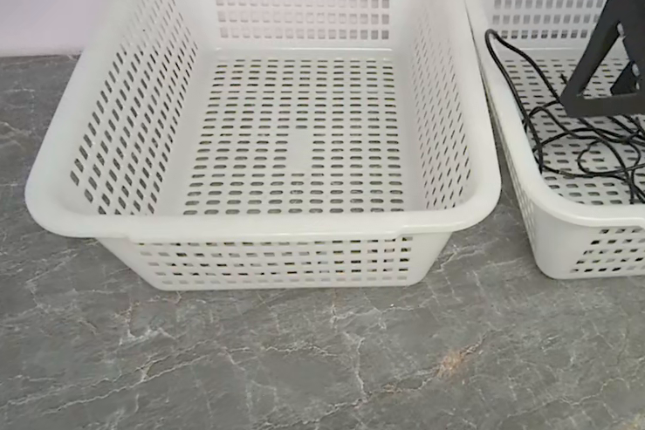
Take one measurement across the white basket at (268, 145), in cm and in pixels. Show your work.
Actual size ~ 26.6 cm
Opposite edges: (58, 108), (483, 100)
Apparent size = sqrt((483 - 58)**2 + (108 - 100)**2) = 425 px
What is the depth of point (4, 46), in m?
0.59
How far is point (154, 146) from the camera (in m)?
0.45
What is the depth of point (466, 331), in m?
0.41
